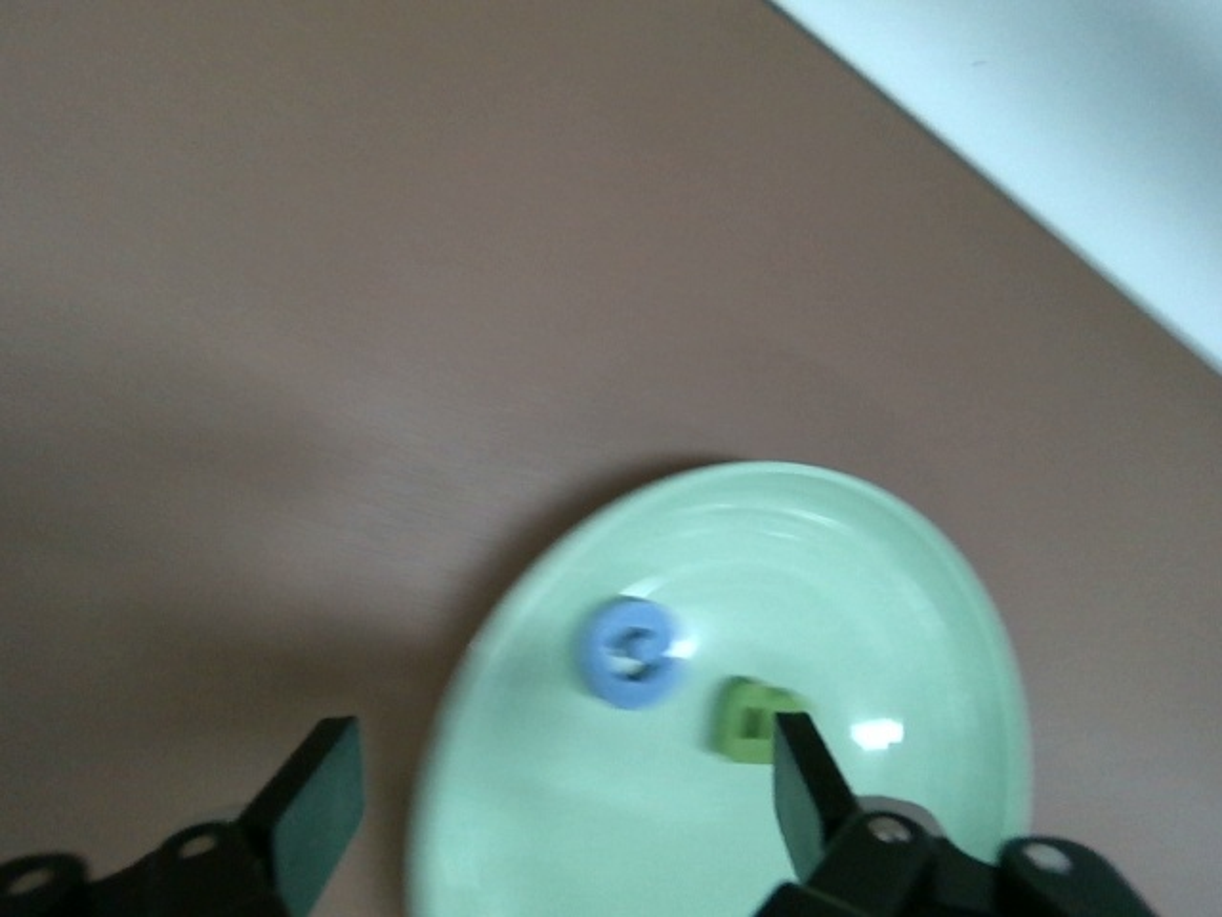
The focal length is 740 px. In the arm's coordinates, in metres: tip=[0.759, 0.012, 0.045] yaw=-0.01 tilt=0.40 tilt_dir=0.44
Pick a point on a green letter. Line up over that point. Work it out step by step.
Green letter: pixel (757, 719)
Where the gripper would land: (525, 692)
Error right in the image ≈ 0.073 m
Error up in the image ≈ -0.016 m
Image right, in the arm's axes = (cos(yaw), sin(yaw)) = (cos(-0.01), sin(-0.01)) = (1.000, -0.010)
Image up, in the arm's axes = (-sin(yaw), cos(yaw)) = (0.010, 1.000)
Move = error right × image right + error up × image up = 0.073 × (1.000, -0.010) + (-0.016) × (0.010, 1.000) = (0.073, -0.017) m
New position = tip + move = (0.759, 0.012) + (0.073, -0.017) = (0.832, -0.005) m
Distance to move = √(0.073² + (-0.017)²) = 0.075 m
Lined up before moving (within 0.02 m)? 0.075 ≥ 0.02, so no
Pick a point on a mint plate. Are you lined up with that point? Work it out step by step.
Mint plate: pixel (917, 574)
Where the gripper would land: (525, 692)
Error right in the image ≈ 0.129 m
Error up in the image ≈ 0.026 m
Image right, in the arm's axes = (cos(yaw), sin(yaw)) = (cos(-0.01), sin(-0.01)) = (1.000, -0.010)
Image up, in the arm's axes = (-sin(yaw), cos(yaw)) = (0.010, 1.000)
Move = error right × image right + error up × image up = 0.129 × (1.000, -0.010) + 0.026 × (0.010, 1.000) = (0.129, 0.025) m
New position = tip + move = (0.759, 0.012) + (0.129, 0.025) = (0.888, 0.037) m
Distance to move = √(0.129² + 0.025²) = 0.131 m
Lined up (within 0.02 m)? 0.131 ≥ 0.02, so no
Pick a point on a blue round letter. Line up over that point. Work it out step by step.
Blue round letter: pixel (631, 652)
Where the gripper would land: (525, 692)
Error right in the image ≈ 0.030 m
Error up in the image ≈ 0.008 m
Image right, in the arm's axes = (cos(yaw), sin(yaw)) = (cos(-0.01), sin(-0.01)) = (1.000, -0.010)
Image up, in the arm's axes = (-sin(yaw), cos(yaw)) = (0.010, 1.000)
Move = error right × image right + error up × image up = 0.030 × (1.000, -0.010) + 0.008 × (0.010, 1.000) = (0.030, 0.008) m
New position = tip + move = (0.759, 0.012) + (0.030, 0.008) = (0.789, 0.020) m
Distance to move = √(0.030² + 0.008²) = 0.031 m
Lined up before moving (within 0.02 m)? 0.031 ≥ 0.02, so no
